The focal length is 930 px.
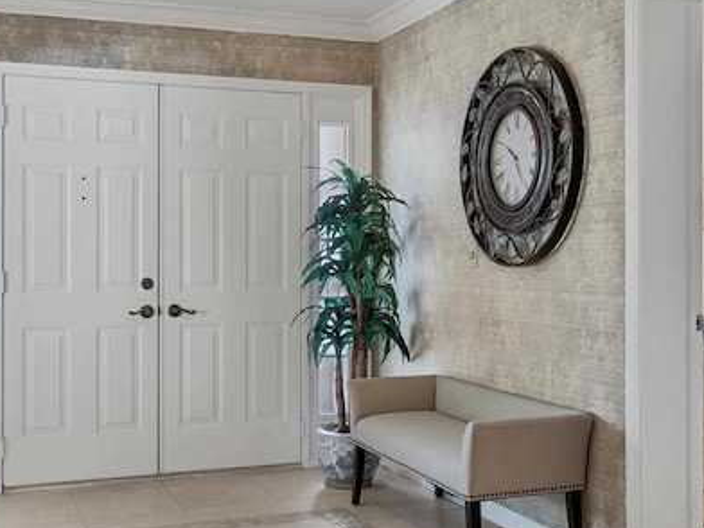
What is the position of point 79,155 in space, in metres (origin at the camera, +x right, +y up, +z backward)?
(-1.52, 0.61, -5.17)

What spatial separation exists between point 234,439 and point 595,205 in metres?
2.75

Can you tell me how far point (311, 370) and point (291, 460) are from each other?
554mm

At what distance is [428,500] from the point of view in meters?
4.82

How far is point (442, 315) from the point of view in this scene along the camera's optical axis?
499 centimetres

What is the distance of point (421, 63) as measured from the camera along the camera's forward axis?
522 centimetres

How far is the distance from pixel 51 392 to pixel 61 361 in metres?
0.18

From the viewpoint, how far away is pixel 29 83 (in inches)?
199

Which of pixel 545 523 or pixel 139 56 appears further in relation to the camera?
pixel 139 56

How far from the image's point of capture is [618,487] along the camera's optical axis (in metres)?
3.56

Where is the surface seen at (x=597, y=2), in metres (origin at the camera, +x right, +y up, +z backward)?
(0.97, 1.04, -3.70)

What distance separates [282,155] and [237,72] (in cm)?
55

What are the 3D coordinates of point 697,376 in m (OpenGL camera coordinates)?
(1.33, -0.43, -3.56)

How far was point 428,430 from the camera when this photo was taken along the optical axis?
4.21m

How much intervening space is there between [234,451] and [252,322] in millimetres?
774

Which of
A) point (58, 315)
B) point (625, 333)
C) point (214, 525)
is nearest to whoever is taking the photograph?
point (625, 333)

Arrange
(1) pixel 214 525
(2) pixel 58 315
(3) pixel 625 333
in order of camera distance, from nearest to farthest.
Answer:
(3) pixel 625 333 < (1) pixel 214 525 < (2) pixel 58 315

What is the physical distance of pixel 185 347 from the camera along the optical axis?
539 cm

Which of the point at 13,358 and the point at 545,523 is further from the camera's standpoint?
the point at 13,358

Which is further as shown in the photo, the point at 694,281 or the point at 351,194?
the point at 351,194

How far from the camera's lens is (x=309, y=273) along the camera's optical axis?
520 centimetres

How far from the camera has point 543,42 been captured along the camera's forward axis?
4.06 m

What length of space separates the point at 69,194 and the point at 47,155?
0.79 ft
